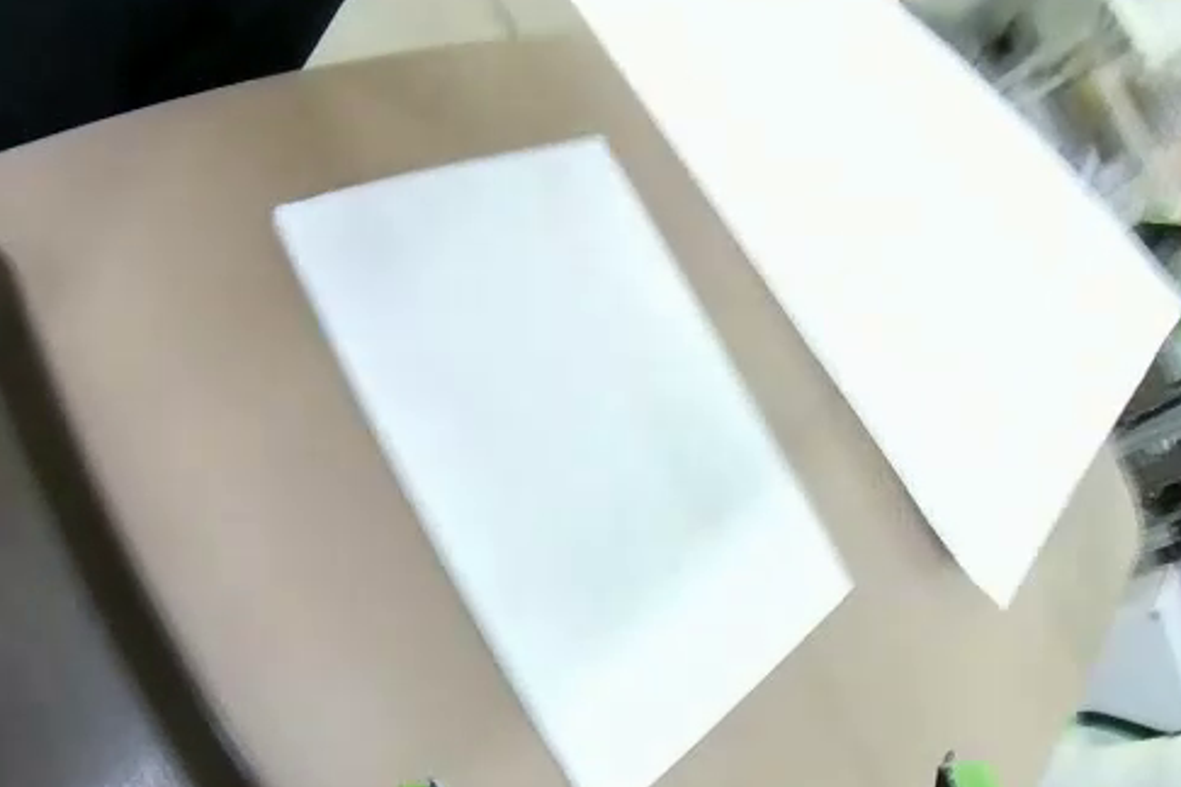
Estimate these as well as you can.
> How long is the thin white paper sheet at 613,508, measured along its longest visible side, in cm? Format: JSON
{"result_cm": 30.1}
